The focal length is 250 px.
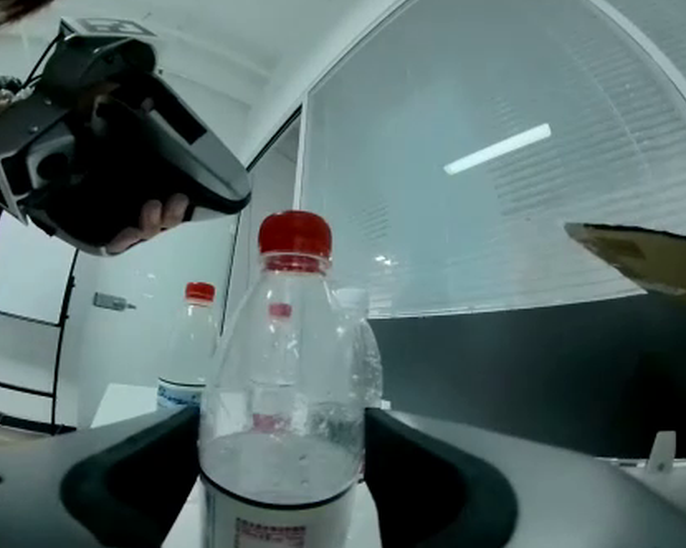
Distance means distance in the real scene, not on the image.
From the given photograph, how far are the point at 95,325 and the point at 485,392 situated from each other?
5.940 ft

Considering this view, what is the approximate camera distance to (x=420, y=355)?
53.4 centimetres

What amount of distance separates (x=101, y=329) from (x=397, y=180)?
1728 millimetres

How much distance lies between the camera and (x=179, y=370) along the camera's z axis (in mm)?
186

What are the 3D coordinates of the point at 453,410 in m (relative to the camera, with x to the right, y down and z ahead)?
(0.227, 0.258, 0.451)

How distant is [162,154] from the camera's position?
0.330 feet

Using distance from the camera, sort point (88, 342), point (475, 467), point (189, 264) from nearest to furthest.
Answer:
point (475, 467) < point (88, 342) < point (189, 264)

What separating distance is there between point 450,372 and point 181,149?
54.5 centimetres

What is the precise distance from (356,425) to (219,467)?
1.94 inches

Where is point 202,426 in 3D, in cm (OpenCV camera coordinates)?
(-4.7, 5.5, 6.9)

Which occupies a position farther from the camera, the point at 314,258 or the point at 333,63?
the point at 333,63

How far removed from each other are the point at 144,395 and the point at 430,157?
1.007m

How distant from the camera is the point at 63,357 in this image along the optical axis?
2.656 ft

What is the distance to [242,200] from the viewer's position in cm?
13.7

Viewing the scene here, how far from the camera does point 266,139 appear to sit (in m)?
1.727

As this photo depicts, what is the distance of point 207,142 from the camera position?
0.118 m

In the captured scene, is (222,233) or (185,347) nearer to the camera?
(185,347)

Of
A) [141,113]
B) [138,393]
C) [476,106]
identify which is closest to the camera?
[141,113]

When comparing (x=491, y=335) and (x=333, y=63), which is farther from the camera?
(x=333, y=63)

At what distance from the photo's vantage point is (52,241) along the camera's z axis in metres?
0.865

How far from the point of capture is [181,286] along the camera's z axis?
1446 mm

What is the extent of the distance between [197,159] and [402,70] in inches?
42.42

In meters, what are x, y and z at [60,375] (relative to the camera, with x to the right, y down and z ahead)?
(-1.575, 0.592, 0.769)
